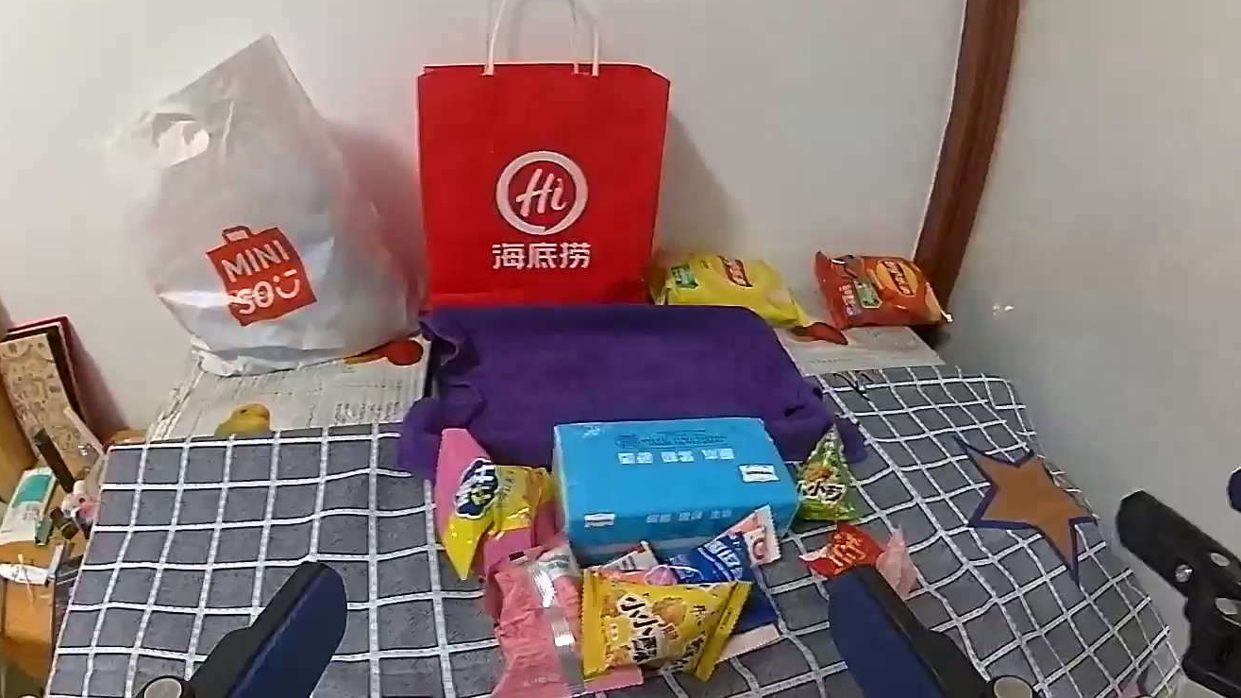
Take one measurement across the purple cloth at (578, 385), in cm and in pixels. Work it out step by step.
True span: about 33.6 cm
Opposite edges: (431, 393), (802, 375)
Span in pixels = sqrt((802 - 431)^2 + (393 - 375)^2) = 371 px
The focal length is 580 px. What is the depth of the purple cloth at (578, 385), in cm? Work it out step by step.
Distance from the camera = focal length * true span / span in pixels = 580 * 33.6 / 371 = 52.5 cm
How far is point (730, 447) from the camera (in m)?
0.389
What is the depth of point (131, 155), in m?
0.349
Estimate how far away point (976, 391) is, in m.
0.574
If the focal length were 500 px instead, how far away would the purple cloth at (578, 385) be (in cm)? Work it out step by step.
Distance from the camera = focal length * true span / span in pixels = 500 * 33.6 / 371 = 45.3 cm
